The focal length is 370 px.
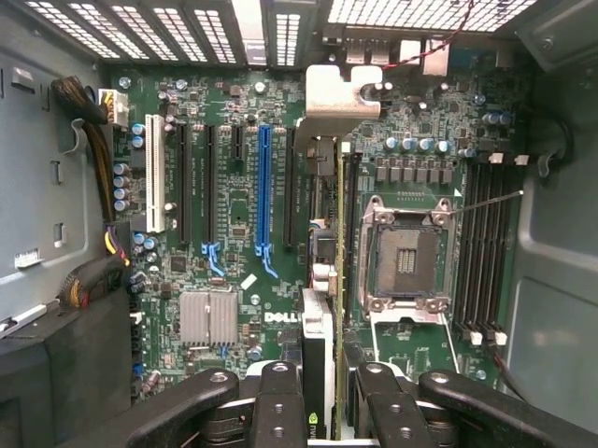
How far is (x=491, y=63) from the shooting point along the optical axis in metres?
0.266

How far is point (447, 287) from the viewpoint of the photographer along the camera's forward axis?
30.2 centimetres

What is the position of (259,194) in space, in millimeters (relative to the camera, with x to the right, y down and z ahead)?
(-29, -26, 276)

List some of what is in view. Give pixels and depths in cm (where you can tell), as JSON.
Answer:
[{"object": "gpu", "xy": [337, 279]}, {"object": "dull silver metal bracket", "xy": [341, 98]}, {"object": "glossy green motherboard", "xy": [234, 205], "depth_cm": 28.6}]

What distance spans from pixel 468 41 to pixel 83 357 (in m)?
0.321

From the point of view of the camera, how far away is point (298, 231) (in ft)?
0.950

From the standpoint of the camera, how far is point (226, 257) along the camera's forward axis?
291 mm

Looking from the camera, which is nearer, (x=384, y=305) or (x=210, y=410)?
(x=210, y=410)

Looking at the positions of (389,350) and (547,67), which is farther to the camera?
(389,350)

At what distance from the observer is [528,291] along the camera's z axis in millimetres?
288

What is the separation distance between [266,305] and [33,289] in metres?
0.157

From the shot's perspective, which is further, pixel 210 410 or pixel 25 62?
pixel 25 62

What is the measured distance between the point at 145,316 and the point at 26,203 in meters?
0.130

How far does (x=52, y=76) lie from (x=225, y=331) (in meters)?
0.208

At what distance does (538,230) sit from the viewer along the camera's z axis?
0.283 metres

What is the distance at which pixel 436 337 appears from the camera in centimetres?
30.9

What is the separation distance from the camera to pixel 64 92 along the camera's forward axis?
20.6 centimetres

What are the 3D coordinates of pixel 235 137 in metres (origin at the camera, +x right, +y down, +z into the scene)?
(-0.046, -0.067, 0.271)
